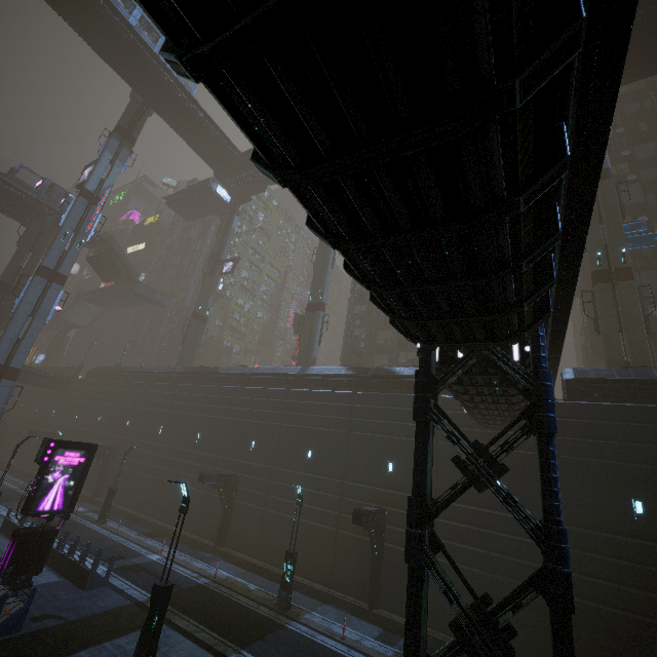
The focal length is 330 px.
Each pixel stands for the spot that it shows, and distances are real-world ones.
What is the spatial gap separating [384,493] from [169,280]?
57972 millimetres

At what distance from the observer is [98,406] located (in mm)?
40031

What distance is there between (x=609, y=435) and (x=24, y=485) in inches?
1938

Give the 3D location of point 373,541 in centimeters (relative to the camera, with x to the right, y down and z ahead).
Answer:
(249, 1189, 1834)

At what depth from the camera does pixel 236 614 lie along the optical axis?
15023 millimetres

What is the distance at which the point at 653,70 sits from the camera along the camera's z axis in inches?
989

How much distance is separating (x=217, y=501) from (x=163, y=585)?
1636 cm

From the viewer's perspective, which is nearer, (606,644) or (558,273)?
(558,273)

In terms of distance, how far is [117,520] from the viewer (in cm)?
2633

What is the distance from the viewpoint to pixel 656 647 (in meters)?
13.2

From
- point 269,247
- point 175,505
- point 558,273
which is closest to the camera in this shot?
point 558,273

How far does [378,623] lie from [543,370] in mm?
16698

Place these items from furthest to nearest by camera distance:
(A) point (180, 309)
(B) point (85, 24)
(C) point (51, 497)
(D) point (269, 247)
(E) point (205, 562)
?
(D) point (269, 247) > (A) point (180, 309) > (B) point (85, 24) > (E) point (205, 562) > (C) point (51, 497)

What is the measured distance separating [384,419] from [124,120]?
41.7m

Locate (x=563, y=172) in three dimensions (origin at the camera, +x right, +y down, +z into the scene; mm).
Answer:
(2662, -1765, 3729)

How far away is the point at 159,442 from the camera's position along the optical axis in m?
32.7

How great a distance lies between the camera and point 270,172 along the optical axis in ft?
12.8

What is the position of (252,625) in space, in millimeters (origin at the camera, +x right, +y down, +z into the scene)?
(-3328, 12934, 14297)

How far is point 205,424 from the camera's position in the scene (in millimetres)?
30000

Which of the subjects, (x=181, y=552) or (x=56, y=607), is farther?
(x=181, y=552)

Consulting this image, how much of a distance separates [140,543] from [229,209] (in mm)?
42019

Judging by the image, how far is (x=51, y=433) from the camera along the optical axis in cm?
3981

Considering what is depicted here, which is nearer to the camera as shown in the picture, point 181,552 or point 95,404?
point 181,552
